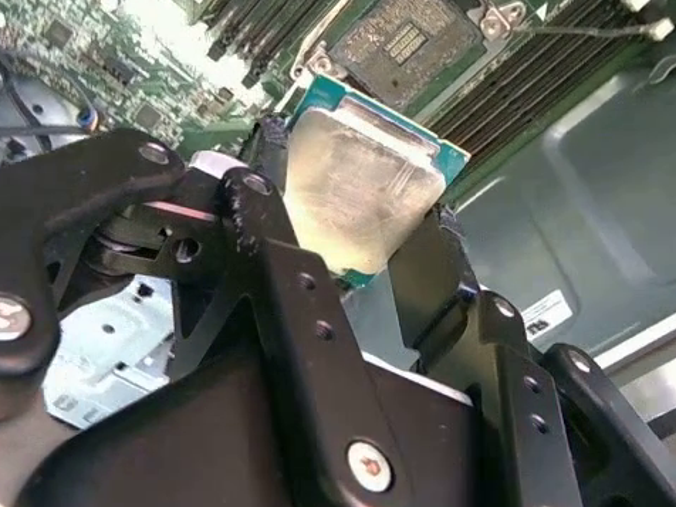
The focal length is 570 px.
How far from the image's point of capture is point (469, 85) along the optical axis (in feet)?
0.956

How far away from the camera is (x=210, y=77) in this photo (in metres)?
0.285

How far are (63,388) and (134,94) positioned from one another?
0.545ft

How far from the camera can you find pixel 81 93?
0.937ft

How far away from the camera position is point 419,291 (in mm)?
140

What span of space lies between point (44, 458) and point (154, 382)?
0.871 feet

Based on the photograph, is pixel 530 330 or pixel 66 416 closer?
pixel 530 330

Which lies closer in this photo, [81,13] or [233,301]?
[233,301]

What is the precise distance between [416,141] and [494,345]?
0.059 metres

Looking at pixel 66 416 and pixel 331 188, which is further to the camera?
pixel 66 416

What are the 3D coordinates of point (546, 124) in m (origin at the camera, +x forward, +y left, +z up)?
(0.305, -0.112, 0.070)

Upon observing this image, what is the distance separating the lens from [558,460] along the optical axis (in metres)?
0.082

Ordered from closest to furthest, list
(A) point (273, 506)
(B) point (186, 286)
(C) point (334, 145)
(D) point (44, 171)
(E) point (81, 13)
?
(A) point (273, 506) < (D) point (44, 171) < (B) point (186, 286) < (C) point (334, 145) < (E) point (81, 13)

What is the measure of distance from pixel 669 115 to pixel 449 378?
0.212 m

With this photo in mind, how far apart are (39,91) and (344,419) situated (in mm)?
306

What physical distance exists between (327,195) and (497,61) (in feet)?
0.594

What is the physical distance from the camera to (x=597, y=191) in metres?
0.261

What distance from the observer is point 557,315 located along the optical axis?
0.236 metres

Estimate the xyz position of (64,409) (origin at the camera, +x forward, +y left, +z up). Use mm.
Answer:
(320, 157, -90)

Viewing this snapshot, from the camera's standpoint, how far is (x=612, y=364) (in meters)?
0.201

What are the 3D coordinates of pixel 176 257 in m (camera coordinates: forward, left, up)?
(0.106, 0.031, -0.001)

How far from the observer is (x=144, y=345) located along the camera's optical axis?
0.948ft

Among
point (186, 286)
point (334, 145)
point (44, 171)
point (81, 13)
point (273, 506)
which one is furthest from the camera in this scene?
point (81, 13)
